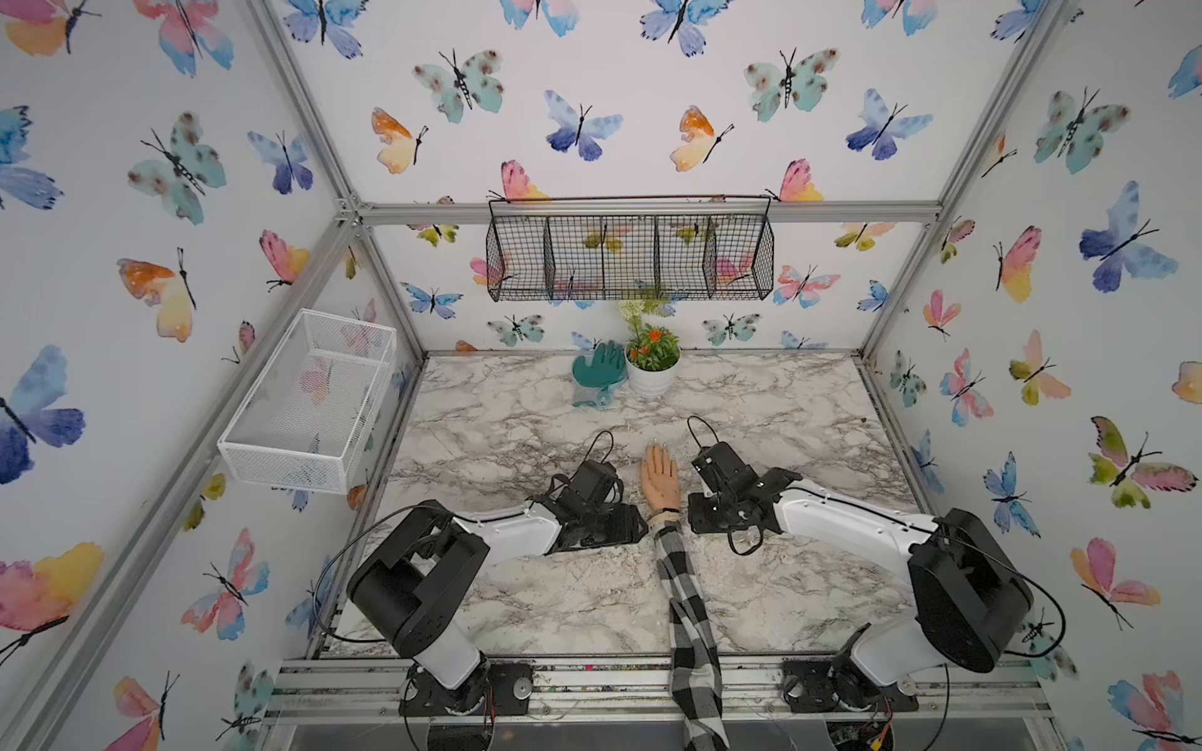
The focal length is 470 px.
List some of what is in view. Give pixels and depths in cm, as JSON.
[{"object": "black white checkered sleeve", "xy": [695, 677], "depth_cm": 71.0}, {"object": "white flower pot", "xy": [648, 384], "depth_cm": 109.8}, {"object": "green artificial plant", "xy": [653, 348], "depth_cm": 100.1}]
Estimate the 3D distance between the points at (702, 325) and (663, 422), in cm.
29.7
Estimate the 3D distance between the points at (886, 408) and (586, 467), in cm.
85.3
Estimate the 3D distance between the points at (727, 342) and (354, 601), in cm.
101.5
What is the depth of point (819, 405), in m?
1.133
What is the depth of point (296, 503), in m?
0.829
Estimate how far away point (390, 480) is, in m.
1.003
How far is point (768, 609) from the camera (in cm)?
83.7
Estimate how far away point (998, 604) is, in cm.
45.6
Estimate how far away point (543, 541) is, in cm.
64.5
